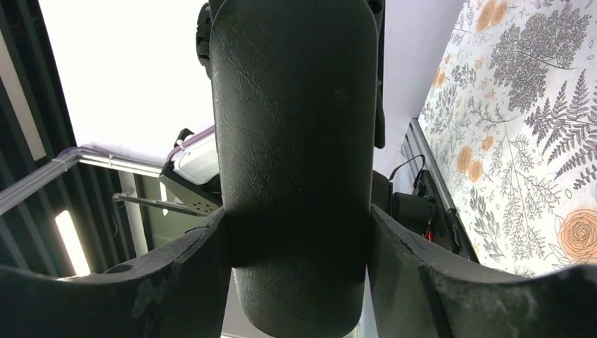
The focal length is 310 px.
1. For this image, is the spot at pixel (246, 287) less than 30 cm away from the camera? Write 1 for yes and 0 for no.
1
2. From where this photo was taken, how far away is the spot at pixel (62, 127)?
218 cm.
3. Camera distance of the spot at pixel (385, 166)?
81 cm.
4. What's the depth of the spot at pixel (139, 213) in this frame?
322 cm.
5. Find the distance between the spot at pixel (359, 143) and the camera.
11 cm.
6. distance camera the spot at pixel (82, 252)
246 cm.
